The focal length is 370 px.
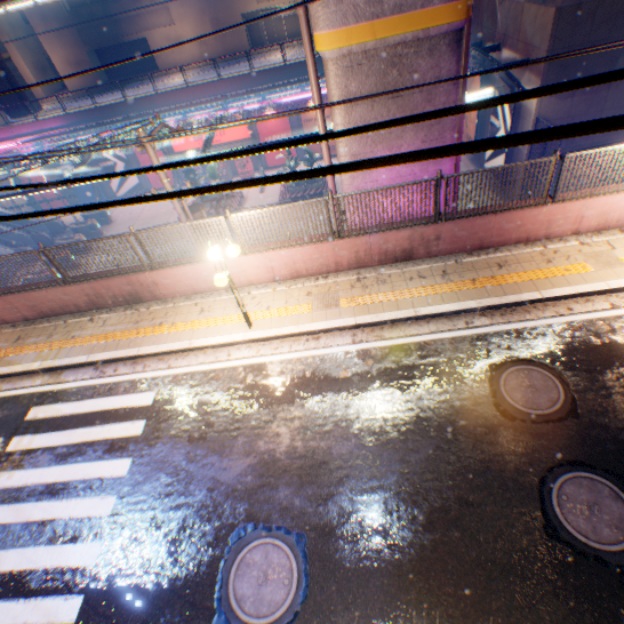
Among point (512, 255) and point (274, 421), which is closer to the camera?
point (274, 421)

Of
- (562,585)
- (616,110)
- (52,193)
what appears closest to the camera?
(562,585)

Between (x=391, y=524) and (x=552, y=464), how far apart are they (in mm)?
2749

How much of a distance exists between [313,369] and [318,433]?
59.5 inches

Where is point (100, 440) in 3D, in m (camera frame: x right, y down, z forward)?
(-4.49, 2.72, 7.89)

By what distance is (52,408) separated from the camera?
8.81 meters

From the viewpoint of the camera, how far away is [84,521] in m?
6.71

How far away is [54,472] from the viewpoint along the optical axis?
7.56 metres

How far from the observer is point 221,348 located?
9077mm

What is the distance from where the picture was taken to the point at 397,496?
595cm

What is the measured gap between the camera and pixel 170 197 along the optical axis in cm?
187

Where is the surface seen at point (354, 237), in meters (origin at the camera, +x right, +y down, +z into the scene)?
(1.08, -1.88, 9.08)

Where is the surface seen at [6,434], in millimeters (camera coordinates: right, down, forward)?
(-6954, 2789, 8513)

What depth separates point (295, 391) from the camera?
25.5ft

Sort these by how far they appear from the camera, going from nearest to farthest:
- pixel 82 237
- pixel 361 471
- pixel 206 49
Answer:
1. pixel 361 471
2. pixel 82 237
3. pixel 206 49

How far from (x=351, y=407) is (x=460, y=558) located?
9.56 feet

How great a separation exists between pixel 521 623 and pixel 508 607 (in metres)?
0.19

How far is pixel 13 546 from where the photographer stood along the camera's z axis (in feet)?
21.8

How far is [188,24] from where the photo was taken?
40.7 metres

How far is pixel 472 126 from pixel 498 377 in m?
21.6

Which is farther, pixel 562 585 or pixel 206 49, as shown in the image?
pixel 206 49

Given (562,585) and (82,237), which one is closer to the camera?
(562,585)

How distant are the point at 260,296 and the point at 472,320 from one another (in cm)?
535
